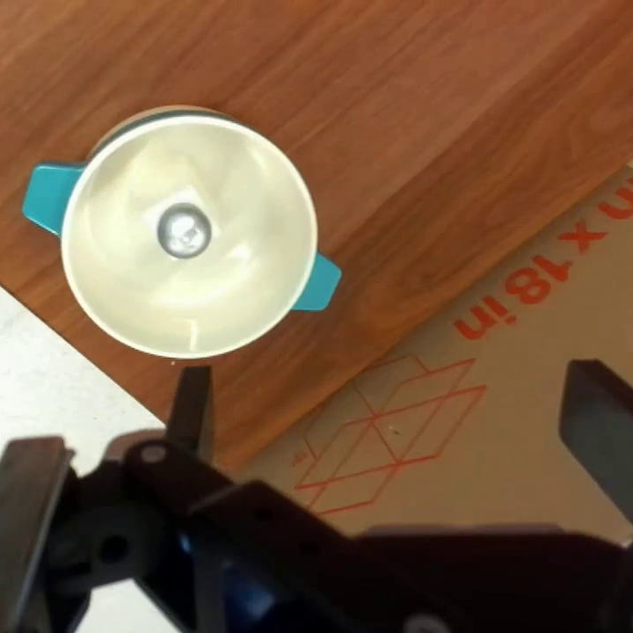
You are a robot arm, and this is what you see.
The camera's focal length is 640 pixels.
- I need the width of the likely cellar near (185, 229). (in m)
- ~0.024 m.
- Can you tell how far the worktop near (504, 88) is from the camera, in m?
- ~0.382 m.
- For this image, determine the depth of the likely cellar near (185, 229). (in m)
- ~0.288 m.
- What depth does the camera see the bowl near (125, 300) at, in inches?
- ~14.2 in.
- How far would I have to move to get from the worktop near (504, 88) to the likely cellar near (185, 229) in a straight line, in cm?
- ~22.1 cm.
